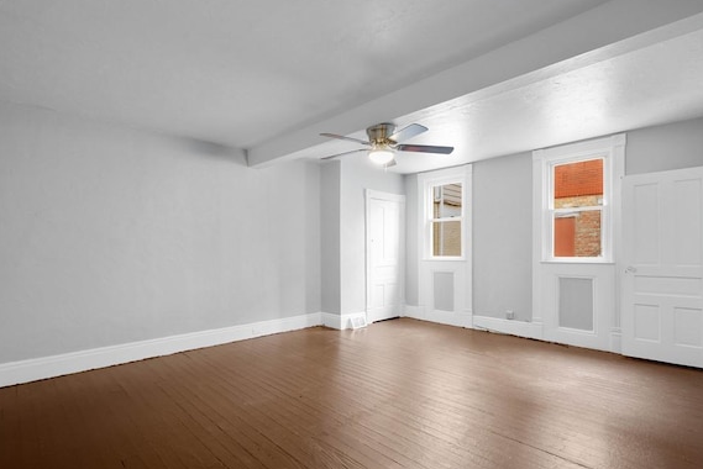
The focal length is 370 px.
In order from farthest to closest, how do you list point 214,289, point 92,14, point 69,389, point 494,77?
point 214,289 > point 69,389 > point 494,77 > point 92,14

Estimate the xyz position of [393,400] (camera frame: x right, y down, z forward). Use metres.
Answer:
(0.36, 1.44, 3.16)

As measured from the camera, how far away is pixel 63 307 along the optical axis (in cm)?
375

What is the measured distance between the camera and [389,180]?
6.80 m

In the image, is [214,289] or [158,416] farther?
[214,289]

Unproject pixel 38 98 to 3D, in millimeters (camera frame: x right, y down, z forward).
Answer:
(-2998, -1304, 3469)

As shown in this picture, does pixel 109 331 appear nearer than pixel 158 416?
No

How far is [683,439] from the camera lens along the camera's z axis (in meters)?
2.54

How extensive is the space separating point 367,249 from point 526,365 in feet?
9.78

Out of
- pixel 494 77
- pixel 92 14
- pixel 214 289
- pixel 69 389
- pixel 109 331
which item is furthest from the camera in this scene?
pixel 214 289

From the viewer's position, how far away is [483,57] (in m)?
2.80

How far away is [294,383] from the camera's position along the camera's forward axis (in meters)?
3.56

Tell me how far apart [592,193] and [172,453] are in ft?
18.0

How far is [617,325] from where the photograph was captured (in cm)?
461

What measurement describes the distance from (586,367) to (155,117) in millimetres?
5488

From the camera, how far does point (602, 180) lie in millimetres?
4933

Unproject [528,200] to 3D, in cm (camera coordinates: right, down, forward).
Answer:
(256, -49, 544)

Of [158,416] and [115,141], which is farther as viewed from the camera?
[115,141]

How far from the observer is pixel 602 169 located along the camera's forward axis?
4949 millimetres

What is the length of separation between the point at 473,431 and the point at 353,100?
303 centimetres

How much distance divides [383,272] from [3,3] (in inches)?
218

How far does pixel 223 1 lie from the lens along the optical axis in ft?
7.08

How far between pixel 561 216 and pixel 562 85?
2.56 metres
